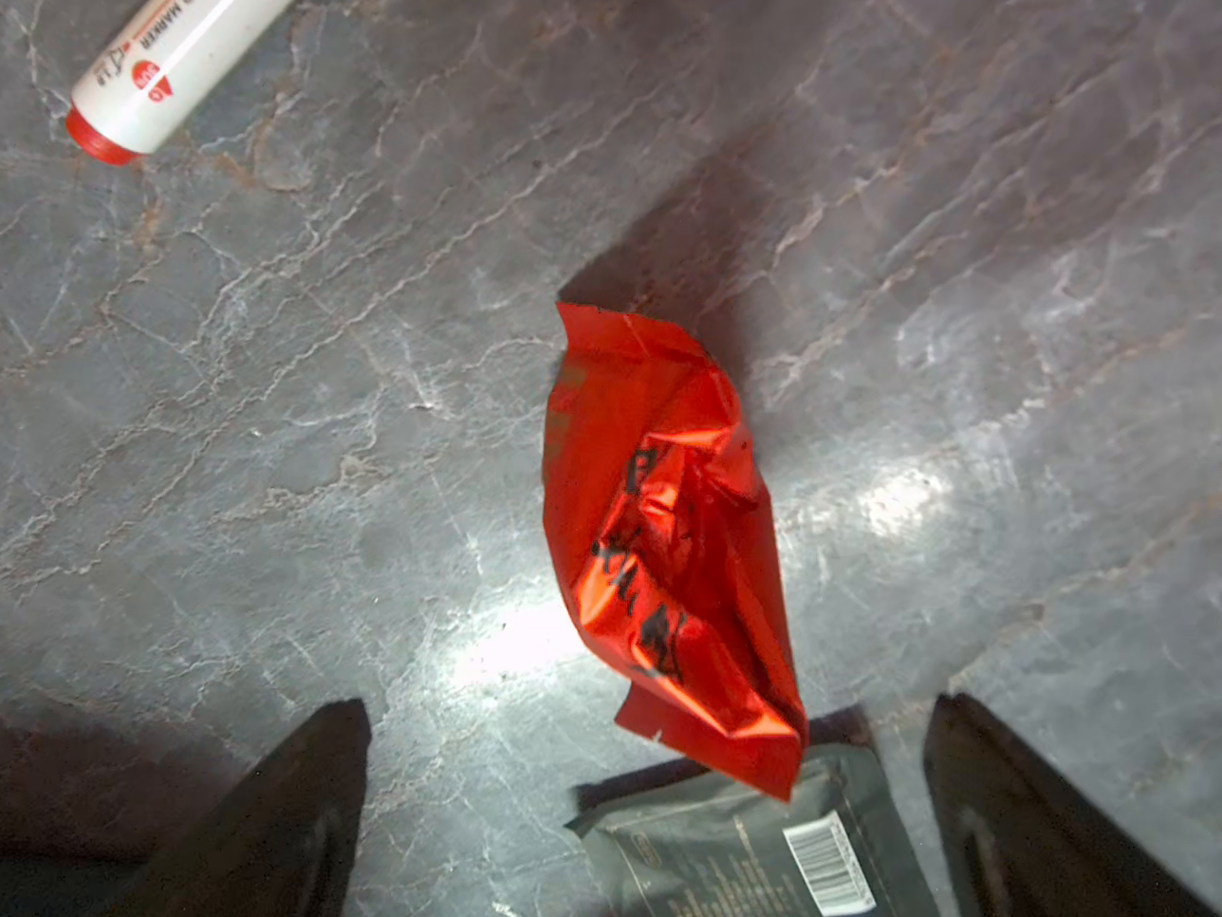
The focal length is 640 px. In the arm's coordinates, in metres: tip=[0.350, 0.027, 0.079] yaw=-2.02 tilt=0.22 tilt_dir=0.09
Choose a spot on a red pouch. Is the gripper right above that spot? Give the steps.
Red pouch: pixel (664, 531)
Going straight down, the gripper lands at: (658, 625)
Error right in the image ≈ 0.000 m
Error up in the image ≈ 0.016 m
Image right, in the arm's axes = (cos(yaw), sin(yaw)) = (cos(-2.02), sin(-2.02)) = (-0.434, -0.901)
Image up, in the arm's axes = (-sin(yaw), cos(yaw)) = (0.901, -0.434)
Move = error right · image right + error up · image up = 0.000 · (-0.434, -0.901) + 0.016 · (0.901, -0.434) = (0.014, -0.007) m
Target = tip + move = (0.350, 0.027) + (0.014, -0.007) = (0.364, 0.020) m
Distance to move = √(0.014² + (-0.007)²) = 0.016 m
Lined up (within 0.02 m)? 0.016 < 0.02, so yes
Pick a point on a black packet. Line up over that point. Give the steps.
Black packet: pixel (763, 865)
Going straight down, the gripper lands at: (658, 625)
Error right in the image ≈ 0.028 m
Error up in the image ≈ -0.102 m
Image right, in the arm's axes = (cos(yaw), sin(yaw)) = (cos(-2.02), sin(-2.02)) = (-0.434, -0.901)
Image up, in the arm's axes = (-sin(yaw), cos(yaw)) = (0.901, -0.434)
Move = error right · image right + error up · image up = 0.028 · (-0.434, -0.901) + (-0.102) · (0.901, -0.434) = (-0.104, 0.019) m
Target = tip + move = (0.350, 0.027) + (-0.104, 0.019) = (0.246, 0.046) m
Distance to move = √((-0.104)² + 0.019²) = 0.106 m
Lined up before the move (within 0.02 m)? 0.106 ≥ 0.02, so no
